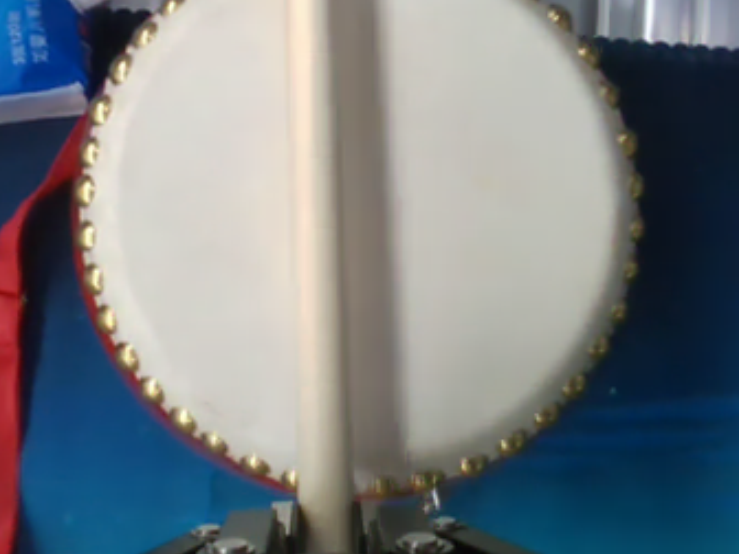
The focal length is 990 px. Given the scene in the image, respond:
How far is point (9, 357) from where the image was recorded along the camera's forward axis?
0.375 metres

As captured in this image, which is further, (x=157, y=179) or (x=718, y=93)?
(x=718, y=93)

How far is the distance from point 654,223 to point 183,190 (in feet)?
0.682

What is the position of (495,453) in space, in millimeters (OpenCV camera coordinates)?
(37, 51, 291)

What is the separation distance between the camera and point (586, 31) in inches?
15.79

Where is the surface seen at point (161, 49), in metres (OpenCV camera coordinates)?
(-0.058, -0.064, 0.276)

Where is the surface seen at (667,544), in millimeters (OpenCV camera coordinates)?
(117, 105, 400)

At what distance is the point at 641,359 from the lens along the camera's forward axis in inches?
15.72

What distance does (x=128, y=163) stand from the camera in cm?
27.4

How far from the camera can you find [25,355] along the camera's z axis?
380 mm

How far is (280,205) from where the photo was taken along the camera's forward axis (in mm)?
276

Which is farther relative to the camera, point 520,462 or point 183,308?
point 520,462

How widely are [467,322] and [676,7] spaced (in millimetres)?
199

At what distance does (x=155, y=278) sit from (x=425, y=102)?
0.297 ft

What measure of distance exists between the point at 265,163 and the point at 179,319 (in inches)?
1.95

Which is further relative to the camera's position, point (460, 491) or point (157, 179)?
point (460, 491)

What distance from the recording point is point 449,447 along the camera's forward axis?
28.4 cm

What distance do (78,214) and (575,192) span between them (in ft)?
0.466

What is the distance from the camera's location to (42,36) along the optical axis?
0.339 meters

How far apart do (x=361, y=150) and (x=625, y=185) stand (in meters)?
0.077

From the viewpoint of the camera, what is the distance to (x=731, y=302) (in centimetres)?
40.2
